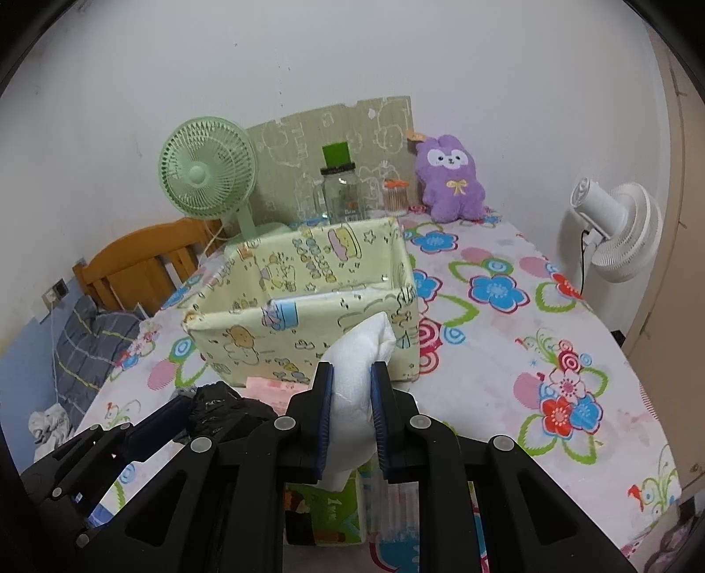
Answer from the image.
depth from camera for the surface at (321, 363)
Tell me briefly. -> Relative to the camera, the surface at (321, 363) sits at a depth of 4.6 inches.
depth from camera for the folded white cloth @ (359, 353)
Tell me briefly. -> Relative to the camera, the folded white cloth @ (359, 353) sits at a depth of 4.8 inches.
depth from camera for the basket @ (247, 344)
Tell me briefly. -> Relative to the camera, the basket @ (247, 344) sits at a depth of 8.1 inches.
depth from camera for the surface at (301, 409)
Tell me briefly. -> Relative to the camera, the surface at (301, 409) sits at a depth of 3.4 inches.
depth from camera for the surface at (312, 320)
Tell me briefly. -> Relative to the camera, the surface at (312, 320) sits at a depth of 7.4 inches.
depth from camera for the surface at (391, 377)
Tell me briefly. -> Relative to the camera, the surface at (391, 377) sits at a depth of 8.8 inches.
